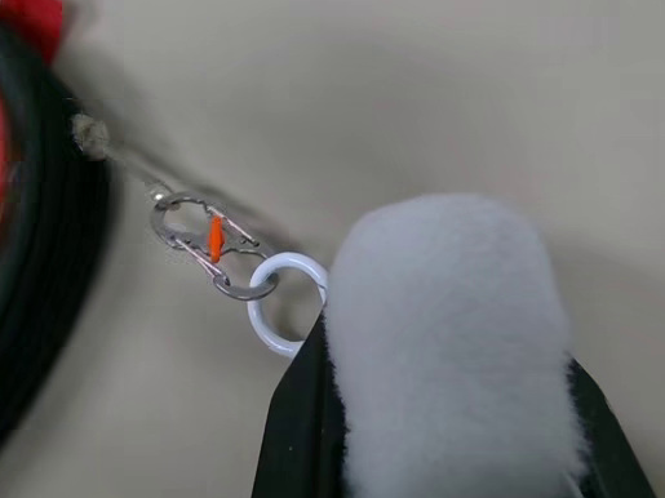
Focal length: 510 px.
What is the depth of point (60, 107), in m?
0.134
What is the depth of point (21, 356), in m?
0.113
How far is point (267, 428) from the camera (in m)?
0.066
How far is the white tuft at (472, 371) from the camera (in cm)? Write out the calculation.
Actual size ~ 3.1 cm
Edges: (339, 388), (568, 359)
Apparent size = sqrt((568 - 339)**2 + (388 - 359)**2) = 231 px
Distance from the camera = focal length * actual size / apparent size = 510 * 3.1 / 231 = 6.8 cm
